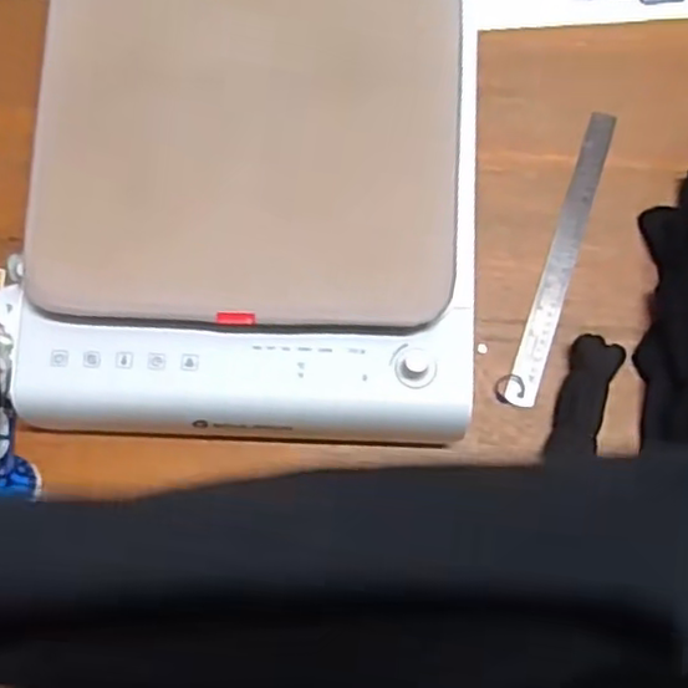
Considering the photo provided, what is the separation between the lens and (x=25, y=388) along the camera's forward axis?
26.91 inches

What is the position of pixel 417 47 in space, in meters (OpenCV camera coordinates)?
(0.065, -0.262, 0.758)

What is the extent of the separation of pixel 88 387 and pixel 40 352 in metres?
0.055

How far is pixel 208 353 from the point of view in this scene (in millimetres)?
702

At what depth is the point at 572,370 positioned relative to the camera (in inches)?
30.11

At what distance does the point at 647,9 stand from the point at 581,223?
0.824ft

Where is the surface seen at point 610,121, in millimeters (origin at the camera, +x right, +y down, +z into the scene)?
(271, -218, 847)

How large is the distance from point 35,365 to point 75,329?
1.94 inches

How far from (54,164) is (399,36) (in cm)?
33.9

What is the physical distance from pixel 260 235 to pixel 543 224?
11.59 inches

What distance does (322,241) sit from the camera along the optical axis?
0.734 m

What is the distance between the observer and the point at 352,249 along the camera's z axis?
0.731 m

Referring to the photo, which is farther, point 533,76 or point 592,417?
point 533,76

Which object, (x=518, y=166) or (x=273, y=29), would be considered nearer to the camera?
(x=273, y=29)

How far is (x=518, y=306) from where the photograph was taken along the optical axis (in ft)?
2.623

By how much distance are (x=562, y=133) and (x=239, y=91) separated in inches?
13.20

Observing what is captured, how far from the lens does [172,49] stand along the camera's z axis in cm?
75.3

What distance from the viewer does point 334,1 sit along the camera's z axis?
760 millimetres

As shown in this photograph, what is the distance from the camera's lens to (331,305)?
2.362 ft

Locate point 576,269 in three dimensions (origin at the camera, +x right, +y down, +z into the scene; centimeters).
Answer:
(23.3, -6.7, 80.7)

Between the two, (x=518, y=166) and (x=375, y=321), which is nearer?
(x=375, y=321)
